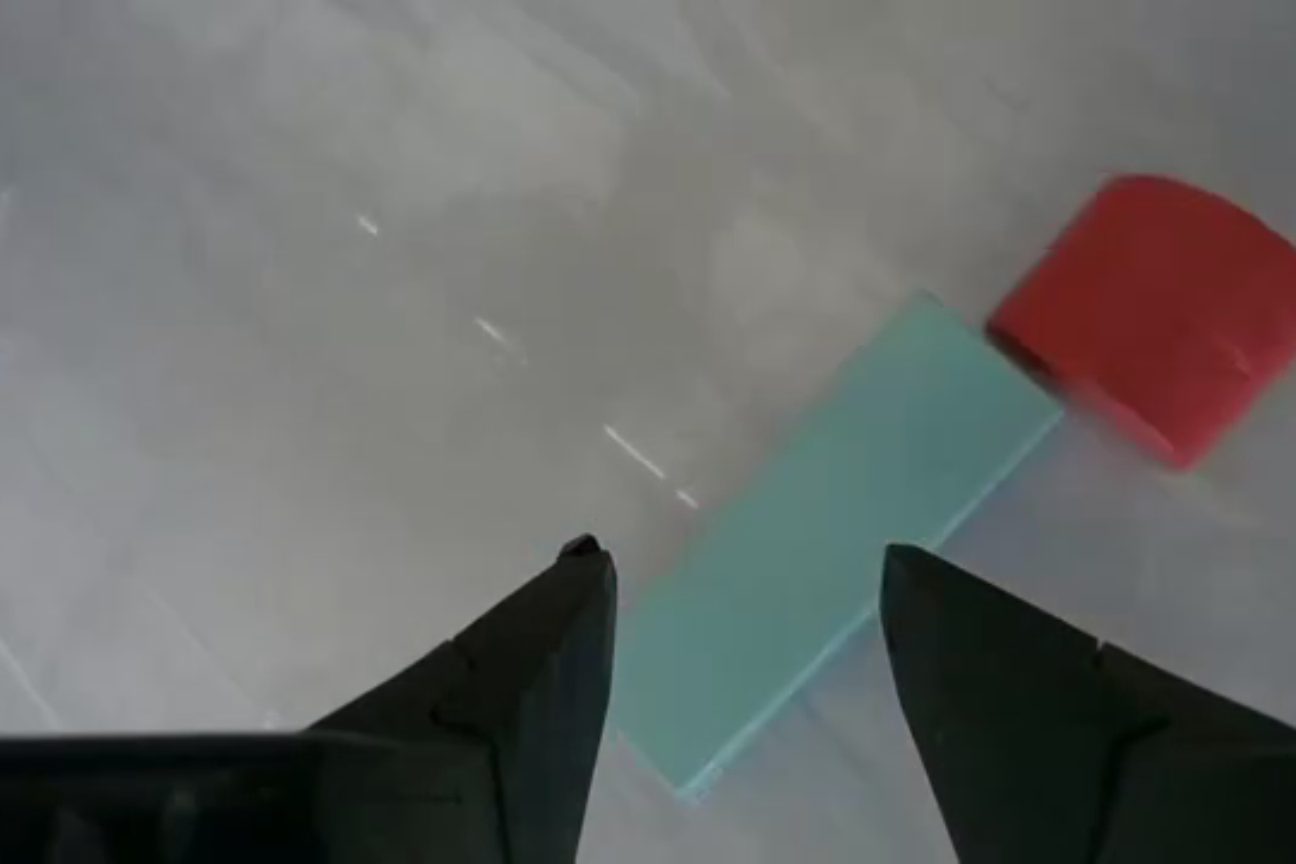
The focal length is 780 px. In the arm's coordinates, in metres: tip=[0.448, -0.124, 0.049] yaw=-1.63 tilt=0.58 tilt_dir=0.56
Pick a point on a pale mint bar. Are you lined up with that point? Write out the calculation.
Pale mint bar: pixel (867, 507)
Going straight down, the gripper lands at: (785, 568)
Gap right in the image ≈ 0.013 m
Gap up in the image ≈ 0.010 m
Image right, in the arm's axes = (cos(yaw), sin(yaw)) = (cos(-1.63), sin(-1.63)) = (-0.059, -0.998)
Image up, in the arm's axes = (-sin(yaw), cos(yaw)) = (0.998, -0.059)
Move = gap right * image right + gap up * image up = 0.013 * (-0.059, -0.998) + 0.010 * (0.998, -0.059) = (0.009, -0.014) m
New position = tip + move = (0.448, -0.124) + (0.009, -0.014) = (0.457, -0.138) m
Length of the move = sqrt(0.009^2 + (-0.014)^2) = 0.017 m
Lined up (within 0.02 m)? 0.017 < 0.02, so yes
